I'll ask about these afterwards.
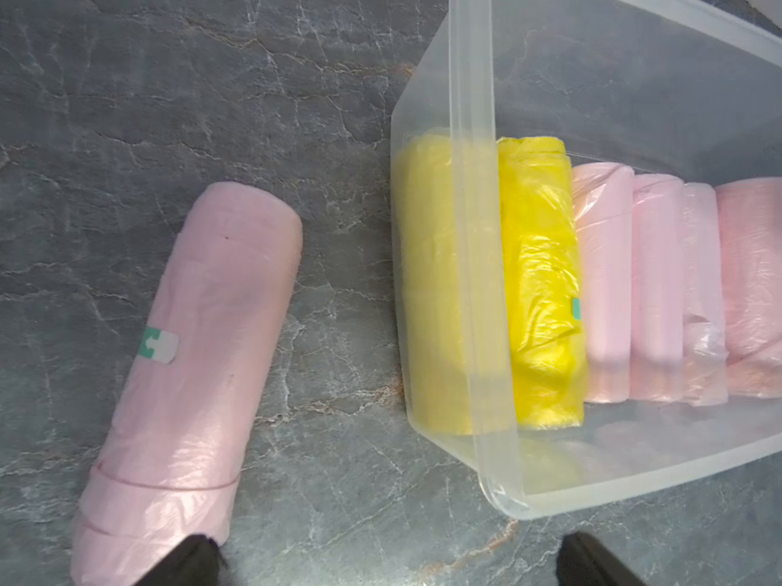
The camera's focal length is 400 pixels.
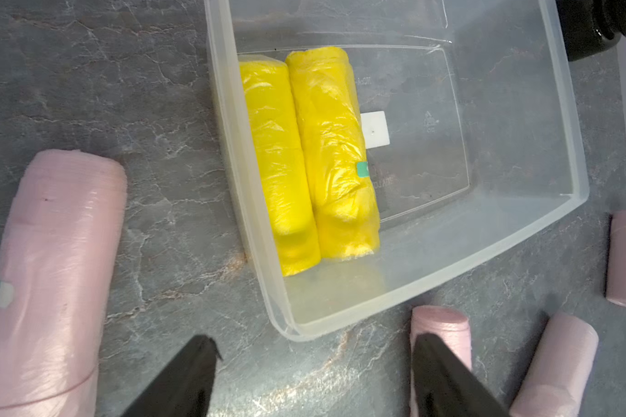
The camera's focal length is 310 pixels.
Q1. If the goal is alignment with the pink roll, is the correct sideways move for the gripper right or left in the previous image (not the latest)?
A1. right

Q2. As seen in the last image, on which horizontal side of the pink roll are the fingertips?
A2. right

